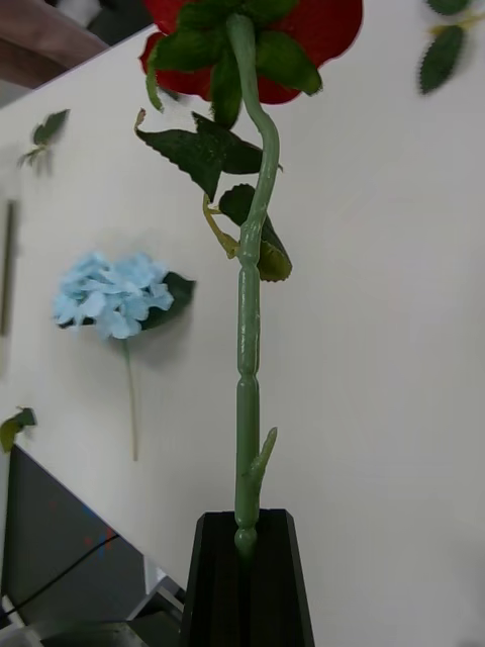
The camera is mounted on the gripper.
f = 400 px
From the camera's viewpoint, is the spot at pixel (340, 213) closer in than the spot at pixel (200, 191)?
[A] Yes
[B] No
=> [A] Yes
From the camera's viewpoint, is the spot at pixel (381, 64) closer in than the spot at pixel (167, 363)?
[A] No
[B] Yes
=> [B] Yes
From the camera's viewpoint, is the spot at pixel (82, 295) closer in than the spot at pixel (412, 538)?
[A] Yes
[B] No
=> [B] No
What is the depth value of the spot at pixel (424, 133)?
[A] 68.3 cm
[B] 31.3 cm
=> [B] 31.3 cm
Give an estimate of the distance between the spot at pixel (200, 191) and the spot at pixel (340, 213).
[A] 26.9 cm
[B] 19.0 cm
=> [B] 19.0 cm
